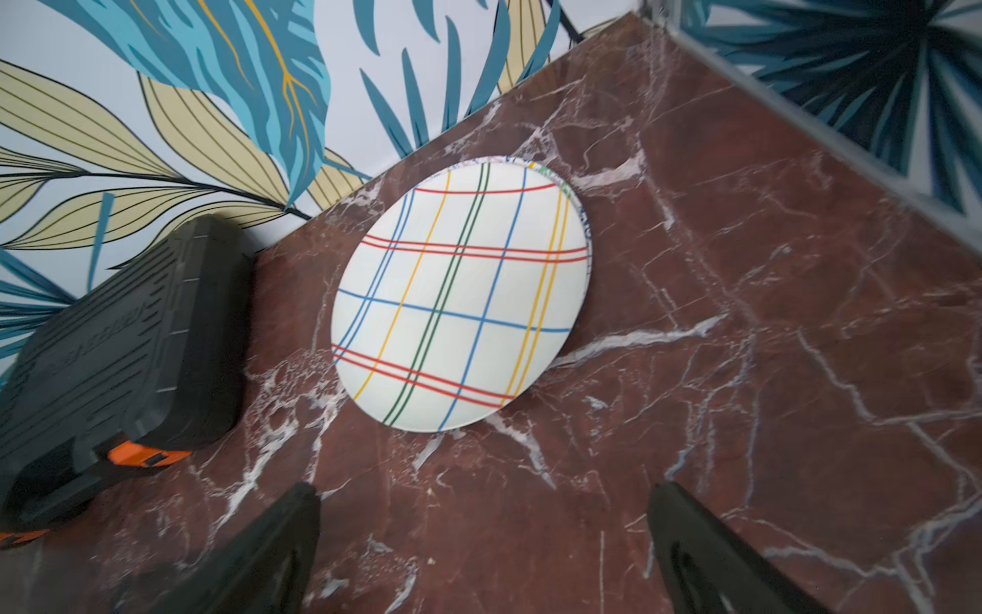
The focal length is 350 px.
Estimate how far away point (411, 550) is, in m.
0.25
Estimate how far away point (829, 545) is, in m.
0.17
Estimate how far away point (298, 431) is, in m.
0.34
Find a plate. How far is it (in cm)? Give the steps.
Pixel: (462, 293)
Opposite edges: (375, 419), (547, 168)
Apparent size = sqrt((547 - 375)**2 + (419 - 168)**2) = 304 px
Physical size ~ 26.1 cm
Distance = focal length * physical size / apparent size = 350 * 26.1 / 304 = 30.0 cm
